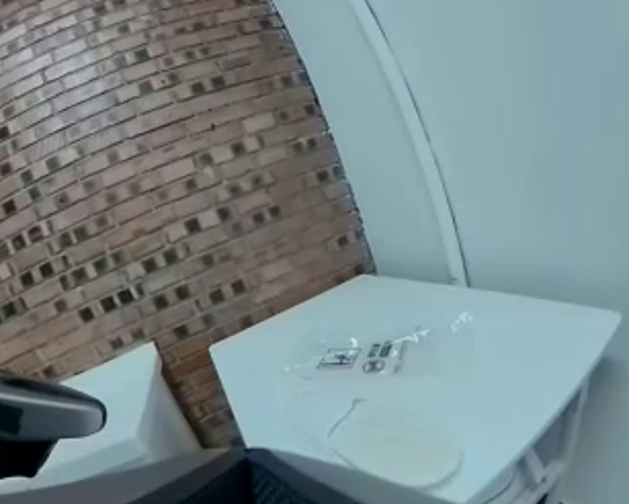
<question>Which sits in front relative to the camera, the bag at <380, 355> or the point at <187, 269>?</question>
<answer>The bag at <380, 355>.</answer>
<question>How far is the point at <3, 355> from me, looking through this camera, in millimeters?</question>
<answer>About 687 millimeters.</answer>
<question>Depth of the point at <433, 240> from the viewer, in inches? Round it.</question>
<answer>About 35 inches.</answer>
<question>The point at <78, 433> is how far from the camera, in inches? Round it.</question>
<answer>About 6 inches.</answer>
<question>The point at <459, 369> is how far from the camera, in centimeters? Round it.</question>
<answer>About 46 centimeters.</answer>
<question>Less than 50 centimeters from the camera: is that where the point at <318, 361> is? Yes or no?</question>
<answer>No.</answer>
